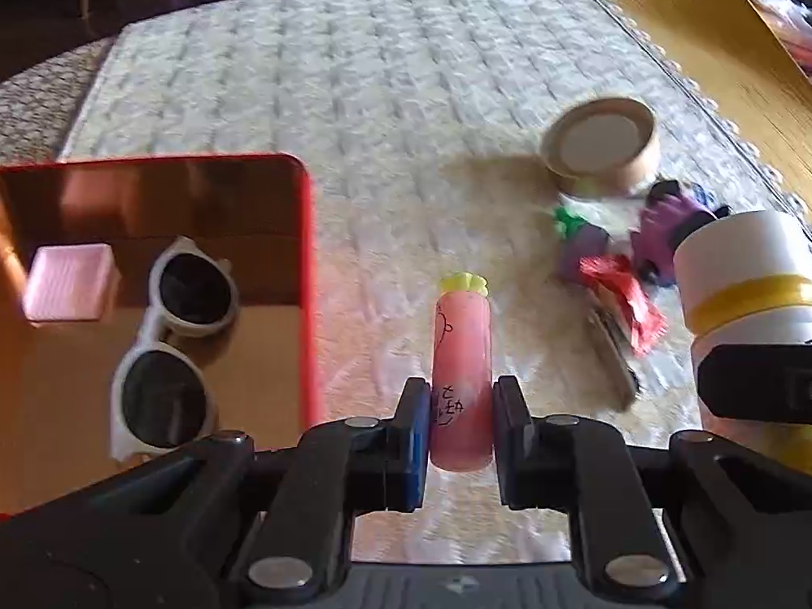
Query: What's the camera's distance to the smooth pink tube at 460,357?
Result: Around 0.154 m.
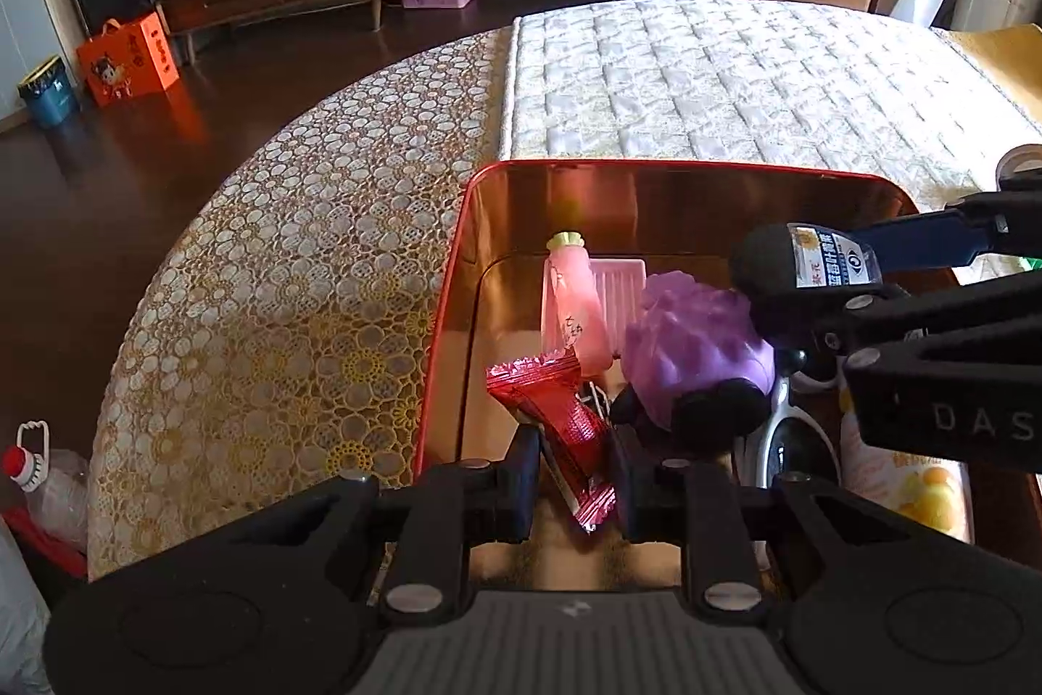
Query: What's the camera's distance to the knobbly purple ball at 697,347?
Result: Around 0.160 m.
